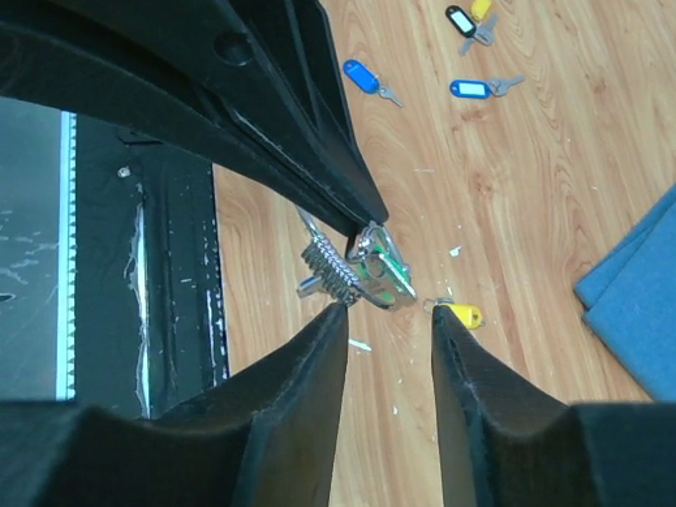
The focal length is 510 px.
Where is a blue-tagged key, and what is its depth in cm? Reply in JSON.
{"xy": [476, 90], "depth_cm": 58.5}
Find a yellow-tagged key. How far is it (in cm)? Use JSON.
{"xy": [482, 3], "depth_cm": 62.5}
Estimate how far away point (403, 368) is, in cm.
46.9
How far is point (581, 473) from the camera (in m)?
0.035
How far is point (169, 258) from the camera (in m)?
0.455
